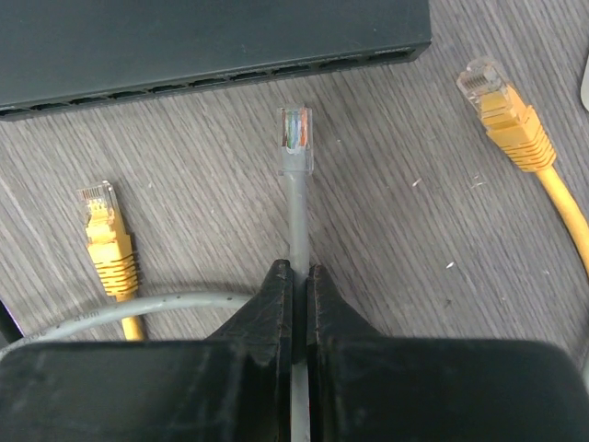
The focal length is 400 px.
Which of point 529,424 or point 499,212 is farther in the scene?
point 499,212

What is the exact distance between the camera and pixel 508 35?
138 mm

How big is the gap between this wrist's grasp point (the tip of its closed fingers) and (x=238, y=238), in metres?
0.03

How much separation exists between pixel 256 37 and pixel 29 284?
0.448ft

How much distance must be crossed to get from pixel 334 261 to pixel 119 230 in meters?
0.08

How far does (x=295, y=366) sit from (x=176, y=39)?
105 mm

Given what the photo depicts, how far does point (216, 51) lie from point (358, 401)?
0.12 meters

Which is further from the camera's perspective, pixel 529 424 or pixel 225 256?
pixel 225 256

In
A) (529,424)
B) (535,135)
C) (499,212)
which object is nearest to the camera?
(529,424)

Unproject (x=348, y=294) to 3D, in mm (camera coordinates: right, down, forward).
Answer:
(21, 29, 157)

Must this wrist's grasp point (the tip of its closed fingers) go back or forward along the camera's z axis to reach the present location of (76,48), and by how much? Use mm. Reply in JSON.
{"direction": "back", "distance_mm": 19}

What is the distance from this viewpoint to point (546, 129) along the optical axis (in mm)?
141

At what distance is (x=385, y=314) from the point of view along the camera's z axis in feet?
0.51

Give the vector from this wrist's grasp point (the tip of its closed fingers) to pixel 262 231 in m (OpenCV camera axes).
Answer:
(-0.015, -0.016, 0.007)

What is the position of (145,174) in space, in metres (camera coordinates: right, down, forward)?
(-0.058, -0.018, 0.158)

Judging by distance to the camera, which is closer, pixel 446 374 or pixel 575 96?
pixel 446 374

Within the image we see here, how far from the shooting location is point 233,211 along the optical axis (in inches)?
6.16

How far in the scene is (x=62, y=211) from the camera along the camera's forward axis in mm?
163

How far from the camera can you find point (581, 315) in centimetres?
14.9

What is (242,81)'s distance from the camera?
0.15m

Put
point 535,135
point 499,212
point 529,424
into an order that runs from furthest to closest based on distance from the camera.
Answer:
1. point 499,212
2. point 535,135
3. point 529,424

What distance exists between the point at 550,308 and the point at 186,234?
0.15m

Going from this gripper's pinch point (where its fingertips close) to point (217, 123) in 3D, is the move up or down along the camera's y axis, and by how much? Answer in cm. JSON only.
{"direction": "up", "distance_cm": 5.7}

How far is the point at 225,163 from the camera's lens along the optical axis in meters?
0.15

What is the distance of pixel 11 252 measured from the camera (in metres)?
0.17

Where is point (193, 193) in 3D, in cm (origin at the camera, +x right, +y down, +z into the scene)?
(-3.9, -1.1, 15.7)

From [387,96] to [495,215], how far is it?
0.06 metres
